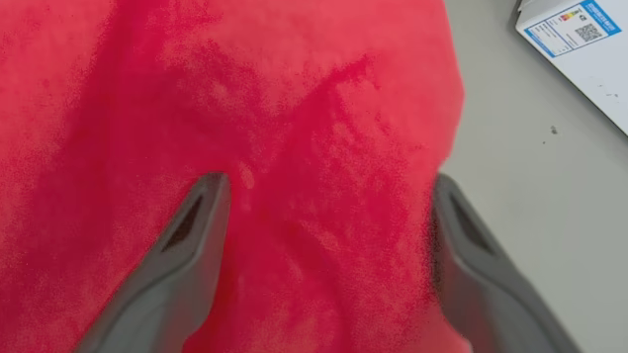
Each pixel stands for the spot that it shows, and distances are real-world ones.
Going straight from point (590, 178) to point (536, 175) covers 106 mm.
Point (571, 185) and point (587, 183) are 34 mm apart.
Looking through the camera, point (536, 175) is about 632 mm away.
